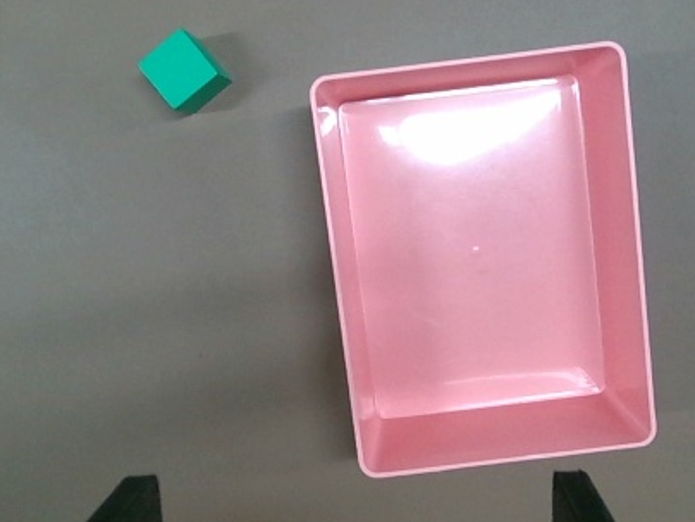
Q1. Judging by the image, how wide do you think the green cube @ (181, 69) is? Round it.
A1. About 0.05 m.

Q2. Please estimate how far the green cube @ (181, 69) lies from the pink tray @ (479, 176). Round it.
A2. About 0.27 m.

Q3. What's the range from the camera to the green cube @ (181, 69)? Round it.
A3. About 0.55 m.

